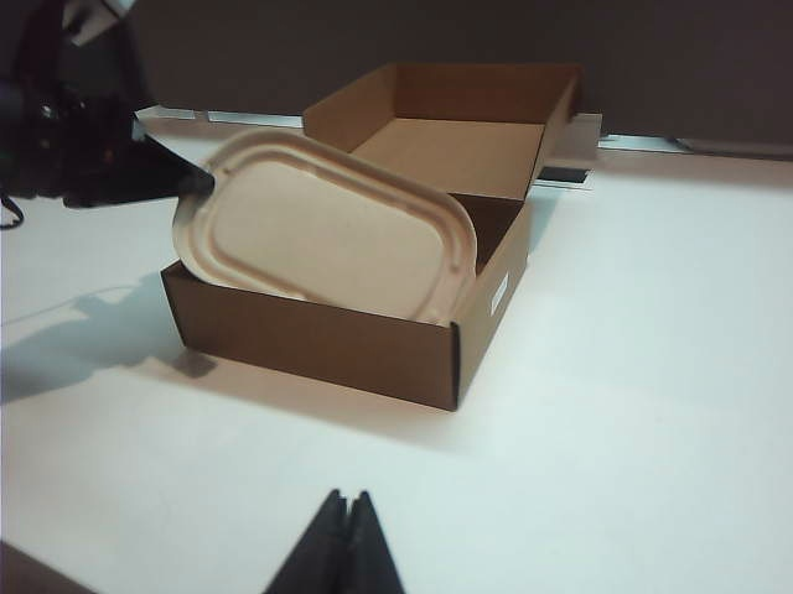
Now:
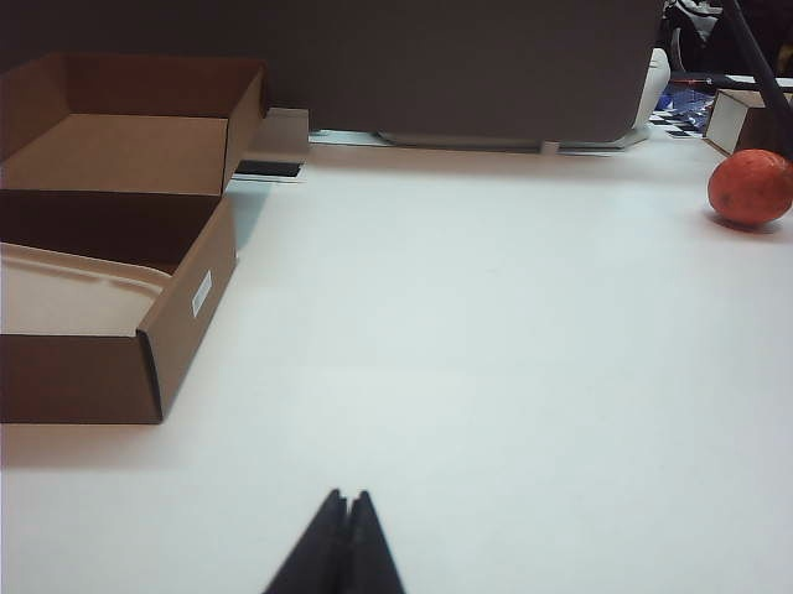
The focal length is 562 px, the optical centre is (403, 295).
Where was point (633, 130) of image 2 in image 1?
out of view
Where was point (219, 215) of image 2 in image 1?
[521, 220]
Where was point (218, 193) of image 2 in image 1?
[522, 198]
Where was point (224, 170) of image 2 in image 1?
[532, 175]
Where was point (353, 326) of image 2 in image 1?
[648, 350]
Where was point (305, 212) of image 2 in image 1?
[596, 221]
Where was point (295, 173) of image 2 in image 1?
[582, 180]
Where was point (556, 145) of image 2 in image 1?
out of view
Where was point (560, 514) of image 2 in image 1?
out of view
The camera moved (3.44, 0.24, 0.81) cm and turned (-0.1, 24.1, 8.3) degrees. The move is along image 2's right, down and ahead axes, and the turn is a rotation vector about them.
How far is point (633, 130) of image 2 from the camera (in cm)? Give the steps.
Same point in image 1: out of view, so can't triangulate
Depth by eye ≈ 80.2 cm
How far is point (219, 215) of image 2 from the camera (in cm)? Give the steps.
Same point in image 1: (521, 220)
Lens distortion: small
Without the rotation = (521, 220) rotated by (0.1, -24.1, -8.3) degrees = (270, 220)
Parallax in x = 270 - 219 = 51 px
Pixels from centre = 270 - 403 = -133 px
Depth = (focal length · move right - pixels from centre · move ahead) / parallax = (562 · 3.44 - (-133) · 0.81) / 51 = (1933.28 - (-107.73)) / 51 = 2041.01 / 51 = 40.0 cm
